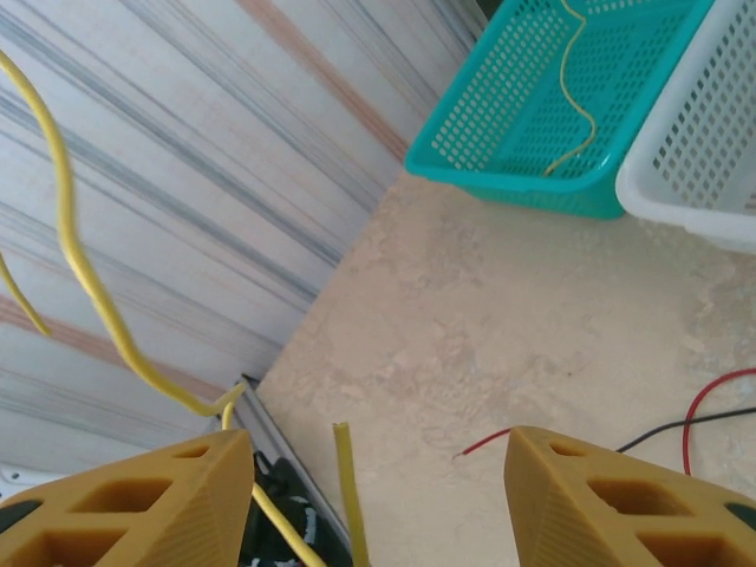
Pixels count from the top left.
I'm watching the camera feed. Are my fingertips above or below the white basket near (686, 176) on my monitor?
below

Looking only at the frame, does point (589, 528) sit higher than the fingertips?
no

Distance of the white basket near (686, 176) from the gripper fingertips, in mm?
377 mm

